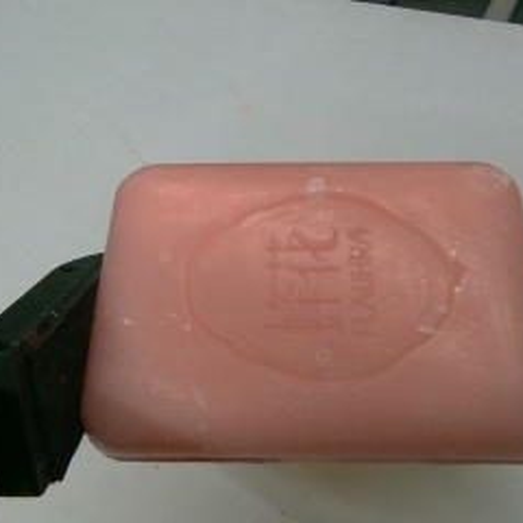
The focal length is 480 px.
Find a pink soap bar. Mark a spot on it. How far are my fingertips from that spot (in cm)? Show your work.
Where the fingertips would meet: pixel (309, 288), depth ≈ 11.2 cm
Pink soap bar: pixel (323, 312), depth ≈ 7.6 cm
Ahead = object depth − fingertip depth = 7.6 − 11.2 = -3.6 cm
Right of the fingertips ≈ -0.1 cm
Down from the fingertips ≈ 0.2 cm
Straight-line distance = √(ahead² + right² + down²) = √((-3.6)² + (-0.1)² + 0.2²) = 3.6 cm
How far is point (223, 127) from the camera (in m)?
0.283
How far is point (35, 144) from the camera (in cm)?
29.6
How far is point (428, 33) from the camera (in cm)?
30.5
